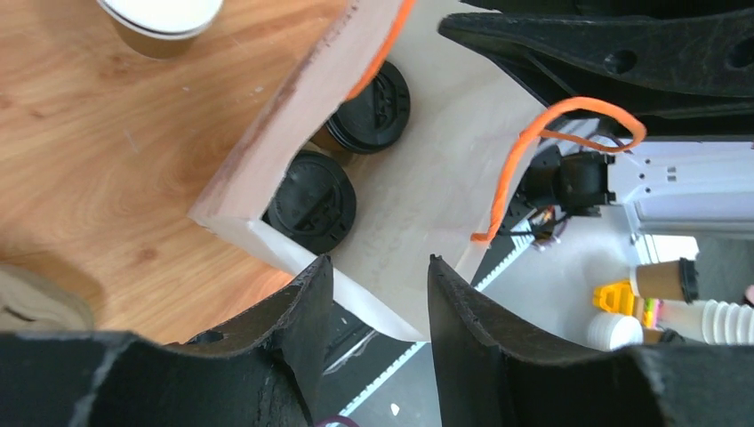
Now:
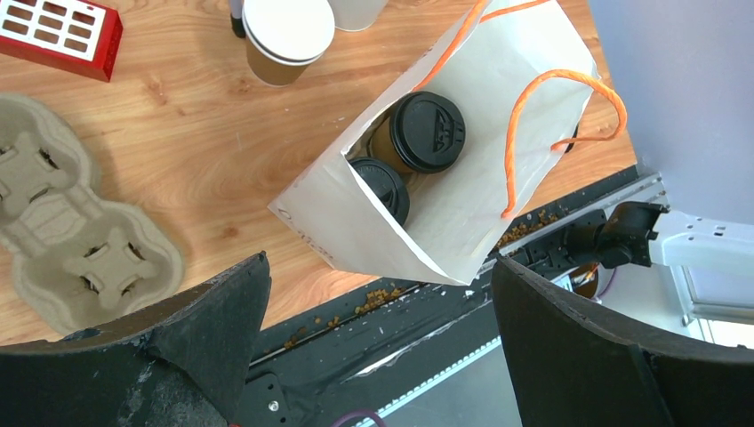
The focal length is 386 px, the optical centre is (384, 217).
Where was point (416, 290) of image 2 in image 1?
hidden
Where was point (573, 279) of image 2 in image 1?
[531, 222]
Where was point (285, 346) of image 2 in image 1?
hidden
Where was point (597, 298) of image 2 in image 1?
[555, 237]
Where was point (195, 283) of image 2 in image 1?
[117, 323]
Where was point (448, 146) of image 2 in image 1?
[392, 118]
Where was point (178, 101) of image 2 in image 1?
[28, 100]
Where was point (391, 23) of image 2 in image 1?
out of view
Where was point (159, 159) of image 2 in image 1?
[23, 183]
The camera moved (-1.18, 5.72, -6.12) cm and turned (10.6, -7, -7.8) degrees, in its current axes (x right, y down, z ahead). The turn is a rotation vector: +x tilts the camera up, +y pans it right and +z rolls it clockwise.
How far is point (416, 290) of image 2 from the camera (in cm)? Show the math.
Same point in image 1: hidden, so can't triangulate
Depth: about 52.4 cm
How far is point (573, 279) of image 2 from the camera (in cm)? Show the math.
Same point in image 1: (531, 222)
Lens distortion: small
Without the rotation = (531, 222) rotated by (-10.6, 7, 7.8) degrees = (585, 322)
Shift in y = 322 - 279 = 43 px
Pixels from centre = 322 - 217 = 105 px
Depth = (focal length * move down - pixels from centre * move ahead) / shift = (386 * 5.72 - 105 * (-6.12)) / 43 = (2207.92 - (-642.6)) / 43 = 2850.52 / 43 = 66.3 cm
